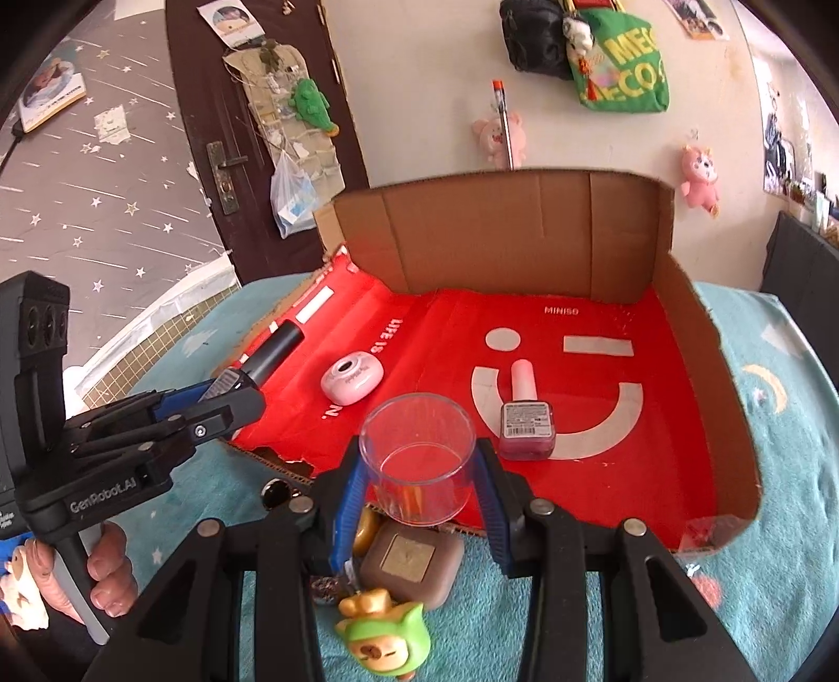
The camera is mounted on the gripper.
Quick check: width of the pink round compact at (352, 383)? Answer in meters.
0.051
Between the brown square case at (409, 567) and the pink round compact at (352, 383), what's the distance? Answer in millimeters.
147
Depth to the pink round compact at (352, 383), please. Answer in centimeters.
24.8
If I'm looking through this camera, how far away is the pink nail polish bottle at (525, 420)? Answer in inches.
7.4
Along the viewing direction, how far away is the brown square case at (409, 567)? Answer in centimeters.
14.0
